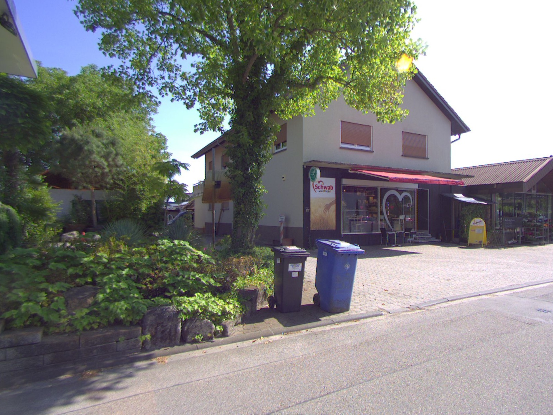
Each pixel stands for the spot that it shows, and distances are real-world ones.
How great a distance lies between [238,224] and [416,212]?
1390cm

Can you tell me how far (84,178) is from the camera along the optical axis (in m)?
17.8

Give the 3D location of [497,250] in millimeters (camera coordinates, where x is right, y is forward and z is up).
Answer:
(9161, 13577, -1726)

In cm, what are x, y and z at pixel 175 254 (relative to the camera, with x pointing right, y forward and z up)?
(-157, 540, -70)

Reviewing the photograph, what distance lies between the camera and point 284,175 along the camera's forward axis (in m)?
16.2

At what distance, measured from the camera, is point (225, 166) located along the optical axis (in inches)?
354

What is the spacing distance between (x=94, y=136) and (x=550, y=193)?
3213 cm

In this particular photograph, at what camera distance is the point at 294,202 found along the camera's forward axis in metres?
15.3

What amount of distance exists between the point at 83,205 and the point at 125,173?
289 centimetres

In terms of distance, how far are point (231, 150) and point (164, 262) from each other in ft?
13.2

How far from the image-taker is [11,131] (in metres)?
7.28

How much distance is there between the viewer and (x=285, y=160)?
16122 millimetres

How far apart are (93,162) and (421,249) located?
15659mm

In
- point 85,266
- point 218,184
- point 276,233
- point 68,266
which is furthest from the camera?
point 276,233

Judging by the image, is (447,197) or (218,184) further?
(447,197)

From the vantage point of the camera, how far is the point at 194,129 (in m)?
9.60

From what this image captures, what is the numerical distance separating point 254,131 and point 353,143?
900 centimetres

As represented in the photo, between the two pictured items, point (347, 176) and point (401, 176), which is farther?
point (347, 176)

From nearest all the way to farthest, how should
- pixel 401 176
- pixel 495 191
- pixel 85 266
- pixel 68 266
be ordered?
pixel 68 266 < pixel 85 266 < pixel 401 176 < pixel 495 191

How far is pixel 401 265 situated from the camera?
9976mm

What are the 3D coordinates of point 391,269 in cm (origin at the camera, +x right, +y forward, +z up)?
(317, 922, -165)

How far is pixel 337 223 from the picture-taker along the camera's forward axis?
51.4 feet

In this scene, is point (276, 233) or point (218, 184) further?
point (276, 233)
